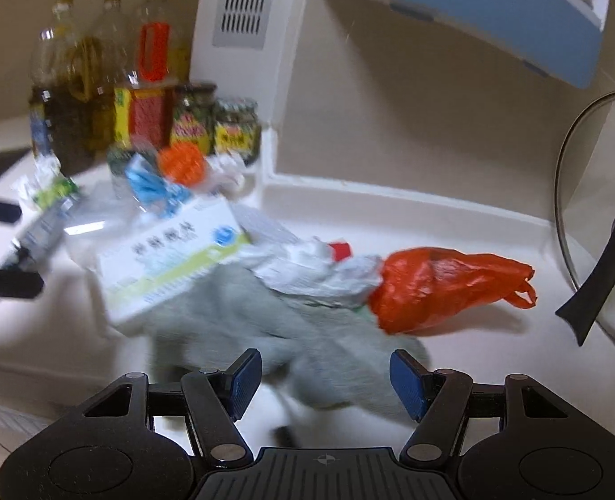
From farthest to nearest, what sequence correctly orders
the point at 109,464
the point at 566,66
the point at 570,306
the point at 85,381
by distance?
the point at 570,306
the point at 566,66
the point at 85,381
the point at 109,464

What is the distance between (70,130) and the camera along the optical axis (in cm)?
38.3

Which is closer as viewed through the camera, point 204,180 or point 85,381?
point 85,381

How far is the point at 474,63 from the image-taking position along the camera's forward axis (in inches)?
11.47

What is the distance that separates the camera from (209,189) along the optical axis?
37.5 cm

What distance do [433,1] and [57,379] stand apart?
1.313 feet

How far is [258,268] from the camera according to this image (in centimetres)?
22.9

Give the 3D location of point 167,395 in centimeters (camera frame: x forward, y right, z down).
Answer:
(7.9, -3.8, 3.9)

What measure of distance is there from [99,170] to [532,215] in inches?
26.58

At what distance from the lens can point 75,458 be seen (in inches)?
1.70

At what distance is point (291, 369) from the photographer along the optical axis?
0.200 m

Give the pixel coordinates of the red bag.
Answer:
[438, 284]

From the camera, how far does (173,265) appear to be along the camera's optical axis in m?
0.234

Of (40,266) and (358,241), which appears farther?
(358,241)

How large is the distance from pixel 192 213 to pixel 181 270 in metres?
0.053

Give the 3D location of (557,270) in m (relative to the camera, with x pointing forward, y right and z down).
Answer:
(0.427, 0.399, 0.026)

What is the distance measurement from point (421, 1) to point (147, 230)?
284 millimetres

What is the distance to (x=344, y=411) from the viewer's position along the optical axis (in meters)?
0.208
